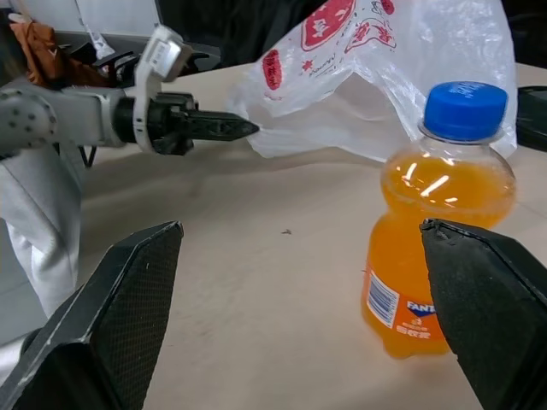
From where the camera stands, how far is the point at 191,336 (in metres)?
0.222

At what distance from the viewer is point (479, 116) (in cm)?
12.2

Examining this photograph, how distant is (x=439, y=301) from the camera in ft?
0.291

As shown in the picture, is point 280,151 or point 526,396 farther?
point 280,151

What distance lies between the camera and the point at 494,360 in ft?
0.220

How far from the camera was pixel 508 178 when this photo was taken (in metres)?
0.134

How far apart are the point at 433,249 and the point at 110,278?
8.1 centimetres

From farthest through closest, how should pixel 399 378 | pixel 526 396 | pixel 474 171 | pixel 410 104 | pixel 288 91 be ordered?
1. pixel 288 91
2. pixel 410 104
3. pixel 399 378
4. pixel 474 171
5. pixel 526 396

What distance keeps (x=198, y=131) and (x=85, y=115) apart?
11.4cm

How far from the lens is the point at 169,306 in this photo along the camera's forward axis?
88 millimetres

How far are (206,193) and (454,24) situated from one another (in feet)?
1.027

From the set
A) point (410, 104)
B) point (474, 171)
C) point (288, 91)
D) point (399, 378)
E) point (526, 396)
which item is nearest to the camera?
point (526, 396)

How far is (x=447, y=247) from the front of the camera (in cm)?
8.5

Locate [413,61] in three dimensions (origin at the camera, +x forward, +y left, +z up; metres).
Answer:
(0.340, -0.147, 0.145)

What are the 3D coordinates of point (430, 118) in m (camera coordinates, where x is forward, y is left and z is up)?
(0.135, -0.065, 0.035)

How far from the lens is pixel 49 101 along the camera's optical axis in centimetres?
32.3

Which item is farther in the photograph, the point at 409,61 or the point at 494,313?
the point at 409,61

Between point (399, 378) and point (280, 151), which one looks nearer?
point (399, 378)

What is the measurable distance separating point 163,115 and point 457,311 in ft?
1.033

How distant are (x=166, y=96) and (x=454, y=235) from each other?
1.063 ft

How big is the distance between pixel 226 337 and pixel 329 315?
0.229ft

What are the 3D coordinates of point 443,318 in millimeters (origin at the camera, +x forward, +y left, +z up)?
(87, -45, -30)

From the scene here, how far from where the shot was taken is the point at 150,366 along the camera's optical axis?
7.5cm
